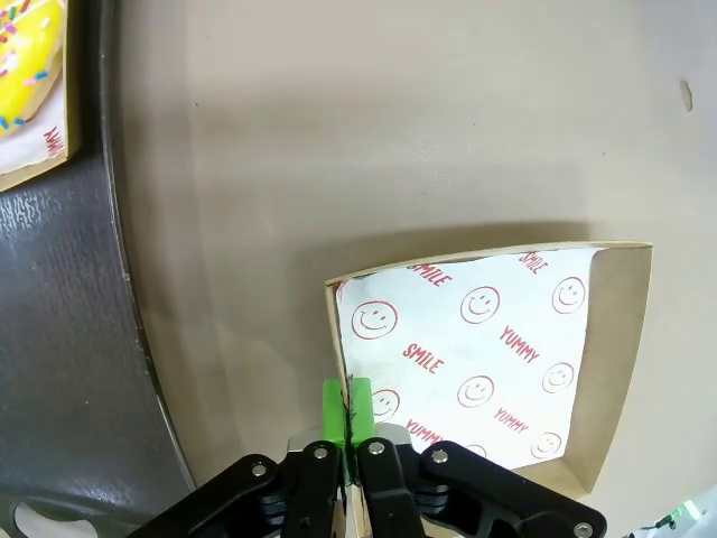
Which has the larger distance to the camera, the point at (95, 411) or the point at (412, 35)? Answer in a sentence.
Of the point at (95, 411) and the point at (412, 35), the one farther from the camera is the point at (95, 411).

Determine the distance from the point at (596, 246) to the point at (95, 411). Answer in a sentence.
A straight line from the point at (596, 246) to the point at (95, 411) would be 0.241 m long.

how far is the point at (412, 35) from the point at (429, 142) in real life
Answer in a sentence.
The straight-line distance between the point at (429, 142) and the point at (412, 35) is 0.042 m.

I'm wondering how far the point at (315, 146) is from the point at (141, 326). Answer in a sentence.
A string stretched from the point at (141, 326) to the point at (315, 146) would measure 0.102 m.

